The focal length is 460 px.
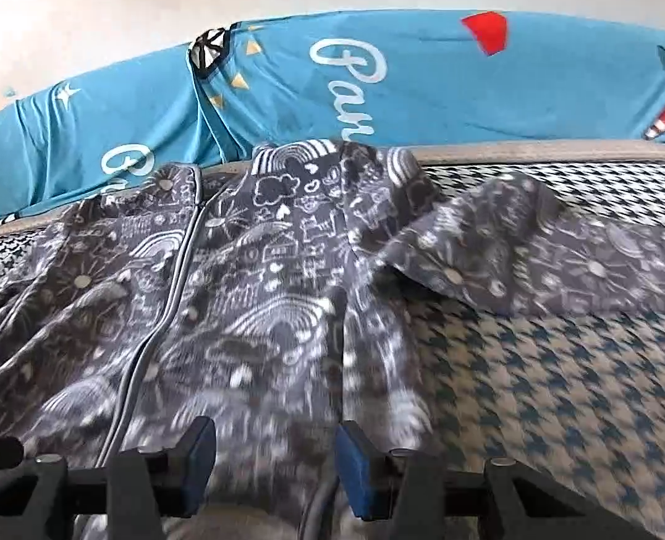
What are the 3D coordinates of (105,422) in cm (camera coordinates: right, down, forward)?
(-14.1, 9.4, 25.2)

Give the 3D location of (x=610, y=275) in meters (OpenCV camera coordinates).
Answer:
(0.213, -0.002, 0.307)

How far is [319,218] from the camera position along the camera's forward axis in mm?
389

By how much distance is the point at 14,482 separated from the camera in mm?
62

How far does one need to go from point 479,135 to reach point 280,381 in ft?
1.223

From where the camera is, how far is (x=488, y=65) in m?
0.469

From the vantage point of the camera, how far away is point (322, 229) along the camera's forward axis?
38.1 centimetres

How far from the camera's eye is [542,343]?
27.4 cm

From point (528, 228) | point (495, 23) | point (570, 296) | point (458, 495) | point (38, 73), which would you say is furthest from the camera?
point (38, 73)

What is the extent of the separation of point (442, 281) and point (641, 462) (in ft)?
0.565

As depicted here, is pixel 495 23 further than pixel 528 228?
Yes

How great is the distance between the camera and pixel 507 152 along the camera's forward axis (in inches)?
18.67

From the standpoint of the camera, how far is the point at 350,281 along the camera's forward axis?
1.040 ft

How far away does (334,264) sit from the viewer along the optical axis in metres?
0.344

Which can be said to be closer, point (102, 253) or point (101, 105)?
point (102, 253)

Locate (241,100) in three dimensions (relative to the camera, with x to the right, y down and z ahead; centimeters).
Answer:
(-9.7, -19.3, 49.0)

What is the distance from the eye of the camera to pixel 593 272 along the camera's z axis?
0.313 metres

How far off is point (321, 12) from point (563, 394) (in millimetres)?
467

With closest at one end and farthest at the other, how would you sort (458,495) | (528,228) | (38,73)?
(458,495) → (528,228) → (38,73)

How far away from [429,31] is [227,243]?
1.074ft

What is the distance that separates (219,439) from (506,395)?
0.165 meters

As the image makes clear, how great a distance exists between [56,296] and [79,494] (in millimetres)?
344

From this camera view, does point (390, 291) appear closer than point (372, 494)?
No
